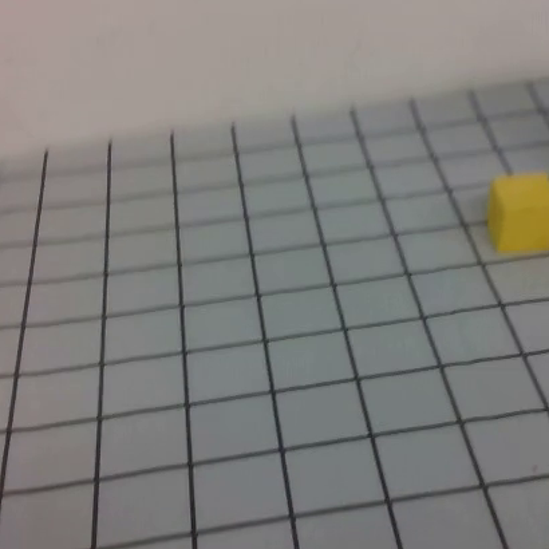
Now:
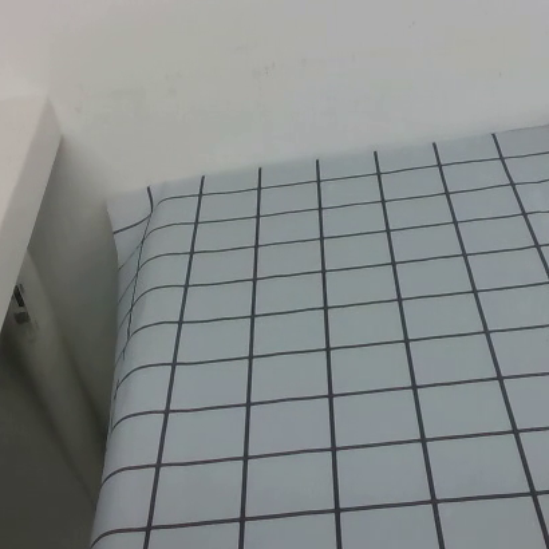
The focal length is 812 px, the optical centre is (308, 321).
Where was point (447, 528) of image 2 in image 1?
[306, 545]
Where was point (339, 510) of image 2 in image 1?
[196, 533]
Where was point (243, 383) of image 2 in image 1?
[93, 394]
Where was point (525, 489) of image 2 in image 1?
[380, 497]
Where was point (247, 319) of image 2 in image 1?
[97, 321]
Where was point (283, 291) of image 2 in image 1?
[136, 288]
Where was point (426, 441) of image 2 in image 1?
[284, 451]
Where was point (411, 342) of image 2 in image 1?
[270, 342]
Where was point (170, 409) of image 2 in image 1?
[13, 427]
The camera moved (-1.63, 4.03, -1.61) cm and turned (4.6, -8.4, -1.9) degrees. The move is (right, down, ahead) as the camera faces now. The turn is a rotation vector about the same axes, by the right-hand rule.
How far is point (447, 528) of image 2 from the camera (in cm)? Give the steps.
In image 1: (306, 545)
Lens distortion: small
With the camera's turn undone = (306, 545) rotated by (-4.6, 8.4, 1.9) degrees = (419, 621)
Disparity in y = 621 - 528 = 93 px
Pixels from centre = 621 - 321 = 300 px
Depth = (focal length * move down - pixels from centre * move ahead) / disparity = (812 * 4.03 - 300 * (-1.61)) / 93 = (3272.36 - (-483)) / 93 = 3755.36 / 93 = 40.4 cm
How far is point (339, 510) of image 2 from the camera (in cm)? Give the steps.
In image 1: (196, 533)
Lens distortion: small
With the camera's turn undone = (196, 533) rotated by (-4.6, 8.4, 1.9) degrees = (306, 600)
Disparity in y = 600 - 510 = 90 px
Pixels from centre = 600 - 321 = 279 px
Depth = (focal length * move down - pixels from centre * move ahead) / disparity = (812 * 4.03 - 279 * (-1.61)) / 90 = (3272.36 - (-449.19)) / 90 = 3721.55 / 90 = 41.4 cm
